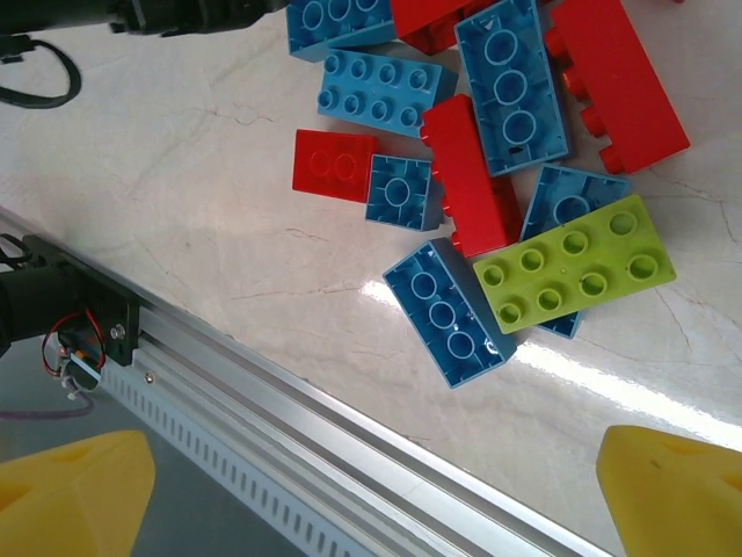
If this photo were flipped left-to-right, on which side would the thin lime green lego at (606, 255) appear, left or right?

left

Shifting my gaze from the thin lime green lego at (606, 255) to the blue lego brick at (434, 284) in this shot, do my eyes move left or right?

left

